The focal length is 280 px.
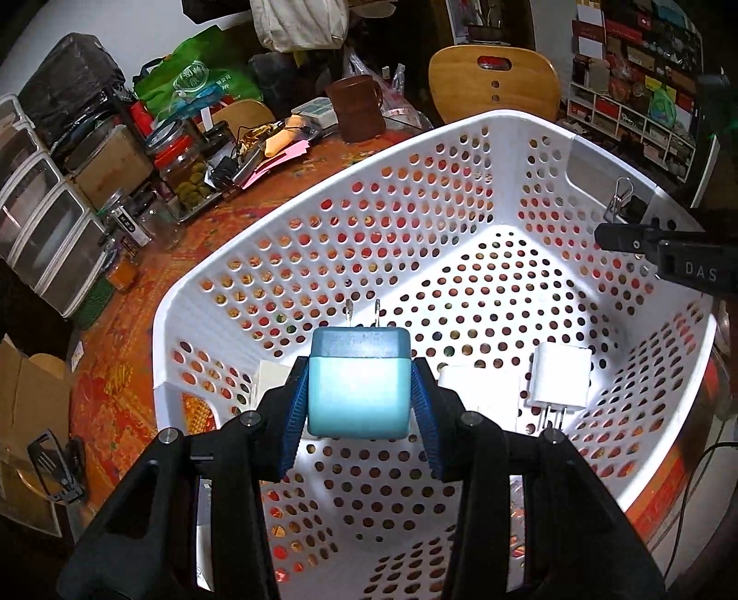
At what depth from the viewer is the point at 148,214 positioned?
0.39m

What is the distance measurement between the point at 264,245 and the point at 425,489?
192 mm

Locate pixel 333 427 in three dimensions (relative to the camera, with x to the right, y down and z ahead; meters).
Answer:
(-0.010, 0.050, 0.095)

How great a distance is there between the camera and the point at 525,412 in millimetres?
158

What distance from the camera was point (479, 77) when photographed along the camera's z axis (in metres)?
0.62

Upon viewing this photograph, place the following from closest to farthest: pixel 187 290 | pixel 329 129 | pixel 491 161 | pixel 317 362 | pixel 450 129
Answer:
pixel 317 362, pixel 187 290, pixel 450 129, pixel 491 161, pixel 329 129

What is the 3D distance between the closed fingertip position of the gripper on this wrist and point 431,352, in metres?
0.10

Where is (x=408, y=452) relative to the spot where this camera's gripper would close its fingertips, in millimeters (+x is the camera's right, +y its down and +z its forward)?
(33, 76, 39)

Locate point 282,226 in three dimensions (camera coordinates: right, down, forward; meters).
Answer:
(-0.048, -0.039, 0.169)

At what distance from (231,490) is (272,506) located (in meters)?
0.10

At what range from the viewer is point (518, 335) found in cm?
19.2

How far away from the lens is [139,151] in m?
0.64

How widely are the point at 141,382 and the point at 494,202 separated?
1.553ft

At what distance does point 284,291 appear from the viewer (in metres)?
0.20

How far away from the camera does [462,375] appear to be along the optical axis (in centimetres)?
16.1

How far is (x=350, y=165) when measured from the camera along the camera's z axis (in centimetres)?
42.0

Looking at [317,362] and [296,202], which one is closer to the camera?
[317,362]

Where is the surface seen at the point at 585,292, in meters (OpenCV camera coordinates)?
(0.195, 0.003, 0.189)

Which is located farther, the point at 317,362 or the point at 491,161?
the point at 491,161

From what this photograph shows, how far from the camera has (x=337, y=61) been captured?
625mm

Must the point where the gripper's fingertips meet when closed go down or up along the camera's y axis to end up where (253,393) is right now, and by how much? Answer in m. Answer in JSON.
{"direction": "down", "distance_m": 0.039}

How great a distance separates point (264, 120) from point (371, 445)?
0.97 m

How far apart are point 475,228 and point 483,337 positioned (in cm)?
10.8

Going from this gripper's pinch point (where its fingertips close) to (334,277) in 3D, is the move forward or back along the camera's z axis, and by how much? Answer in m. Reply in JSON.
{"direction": "forward", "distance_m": 0.082}

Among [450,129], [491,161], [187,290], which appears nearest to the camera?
[187,290]

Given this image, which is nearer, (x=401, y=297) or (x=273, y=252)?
(x=273, y=252)

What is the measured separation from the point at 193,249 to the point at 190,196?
0.430 ft
